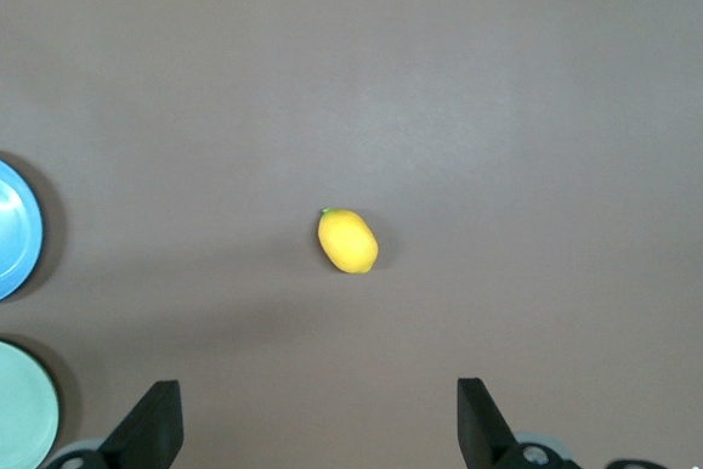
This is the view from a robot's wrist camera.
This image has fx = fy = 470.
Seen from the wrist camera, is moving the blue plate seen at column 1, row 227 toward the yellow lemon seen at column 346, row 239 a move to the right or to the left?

Right

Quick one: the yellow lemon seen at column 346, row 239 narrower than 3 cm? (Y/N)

N

